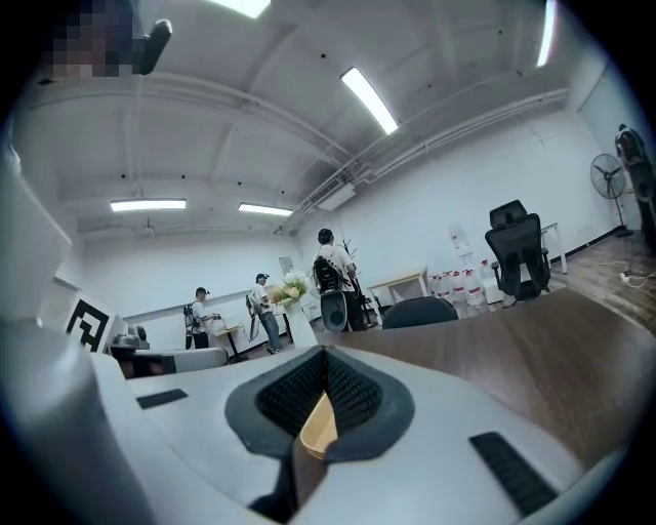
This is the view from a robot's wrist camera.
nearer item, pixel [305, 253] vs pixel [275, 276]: pixel [275, 276]
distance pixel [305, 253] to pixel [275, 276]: 1.29 m
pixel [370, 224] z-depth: 3.35 m
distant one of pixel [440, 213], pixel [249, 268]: pixel [249, 268]
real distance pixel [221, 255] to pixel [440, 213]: 4.60 m
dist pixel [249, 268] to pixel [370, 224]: 3.05 m
